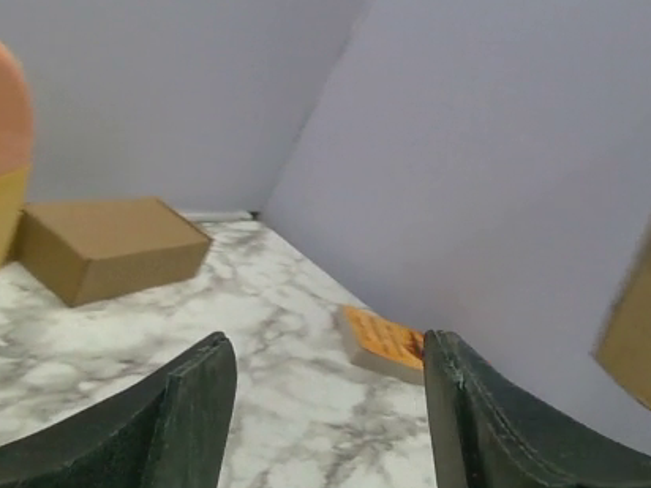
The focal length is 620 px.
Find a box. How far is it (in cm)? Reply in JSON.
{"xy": [90, 250], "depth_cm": 55.0}
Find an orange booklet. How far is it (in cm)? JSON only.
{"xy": [386, 346], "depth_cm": 76.8}
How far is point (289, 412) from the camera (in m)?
0.587
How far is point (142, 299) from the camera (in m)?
0.620
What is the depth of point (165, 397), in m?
0.099
